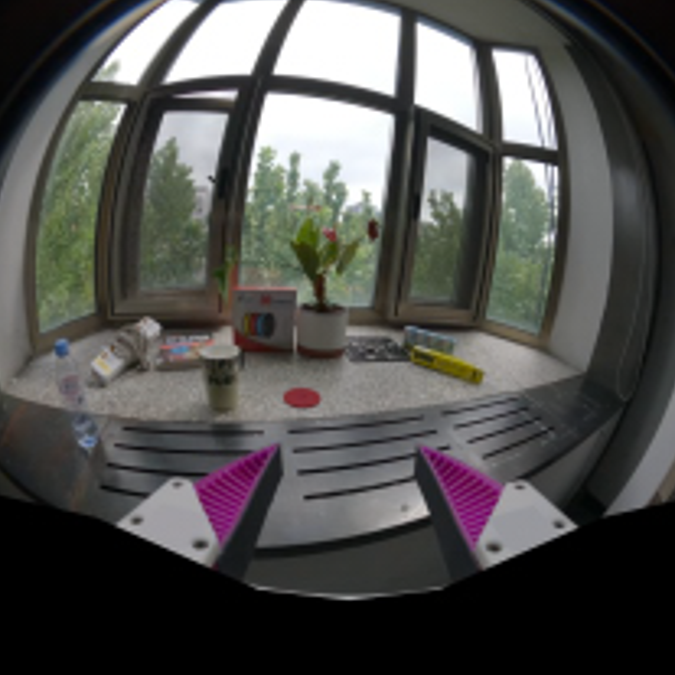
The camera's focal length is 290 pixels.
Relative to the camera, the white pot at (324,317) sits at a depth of 88 centimetres.
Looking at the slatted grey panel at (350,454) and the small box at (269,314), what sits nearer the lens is the slatted grey panel.
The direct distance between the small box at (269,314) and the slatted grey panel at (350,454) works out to 55 centimetres.
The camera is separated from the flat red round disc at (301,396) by 69 centimetres.
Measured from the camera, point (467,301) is 146 centimetres away.
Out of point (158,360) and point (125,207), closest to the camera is point (158,360).
